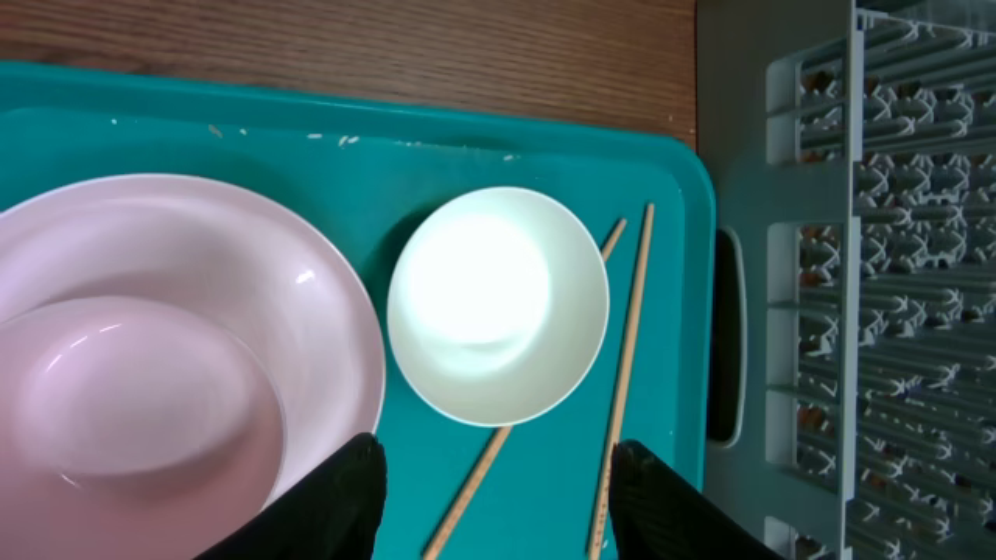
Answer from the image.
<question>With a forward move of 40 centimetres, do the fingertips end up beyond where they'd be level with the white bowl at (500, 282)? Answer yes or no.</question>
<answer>Yes</answer>
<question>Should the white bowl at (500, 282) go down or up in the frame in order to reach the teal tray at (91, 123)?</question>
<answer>up</answer>
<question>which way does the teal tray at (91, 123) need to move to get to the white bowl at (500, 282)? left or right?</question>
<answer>right</answer>
